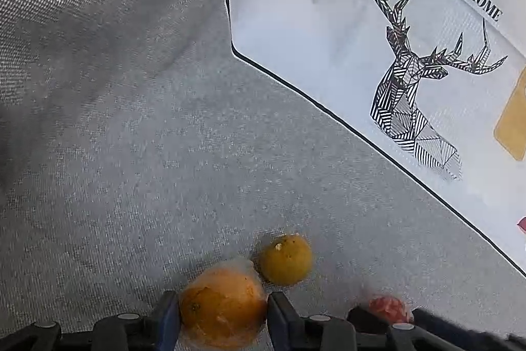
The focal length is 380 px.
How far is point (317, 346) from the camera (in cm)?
10.2
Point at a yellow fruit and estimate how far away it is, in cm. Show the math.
Pixel: (287, 259)
Edges: (261, 273), (310, 248)
Span in pixels = √((310 - 261)² + (273 - 248)²) = 55 px
Actual span ≈ 2.9 cm
Distance from the camera = focal length × actual span / span in pixels = 380 × 2.9 / 55 = 20.0 cm
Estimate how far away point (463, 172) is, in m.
0.346
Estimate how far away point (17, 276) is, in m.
0.151
